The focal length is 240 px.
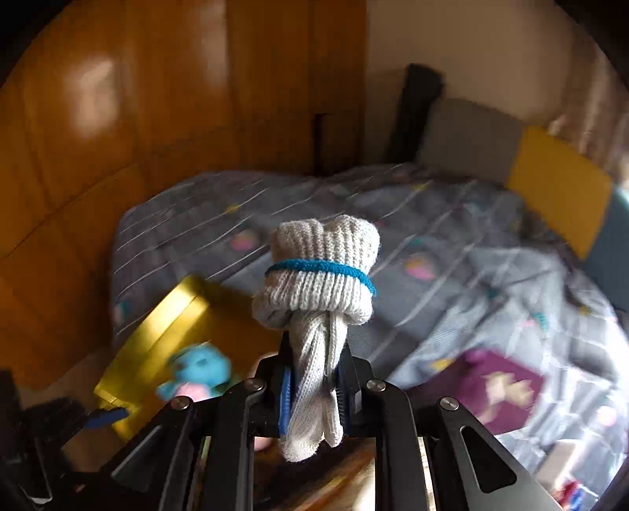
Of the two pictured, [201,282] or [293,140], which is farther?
[293,140]

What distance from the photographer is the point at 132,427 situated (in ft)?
0.78

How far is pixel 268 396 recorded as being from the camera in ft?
0.25

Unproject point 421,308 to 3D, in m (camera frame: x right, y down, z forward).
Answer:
(0.185, 0.057, 0.380)

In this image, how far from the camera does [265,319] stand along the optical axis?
0.10m

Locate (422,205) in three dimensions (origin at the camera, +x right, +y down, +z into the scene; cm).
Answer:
(28.0, -17.8, 55.6)

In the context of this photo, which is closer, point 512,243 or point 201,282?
point 201,282

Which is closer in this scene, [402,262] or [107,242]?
[402,262]

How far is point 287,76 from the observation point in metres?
0.76

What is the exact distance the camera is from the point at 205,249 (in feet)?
1.67

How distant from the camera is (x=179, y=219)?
23.71 inches

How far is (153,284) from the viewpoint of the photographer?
0.43 meters

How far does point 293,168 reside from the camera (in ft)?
3.60

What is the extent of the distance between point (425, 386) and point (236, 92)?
1035 millimetres

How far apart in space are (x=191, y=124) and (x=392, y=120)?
99.8 centimetres

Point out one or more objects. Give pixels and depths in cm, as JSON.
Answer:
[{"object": "rolled sock", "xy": [320, 271], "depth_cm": 9.5}]

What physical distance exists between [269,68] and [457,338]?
42.53 inches

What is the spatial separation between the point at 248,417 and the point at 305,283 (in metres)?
0.05
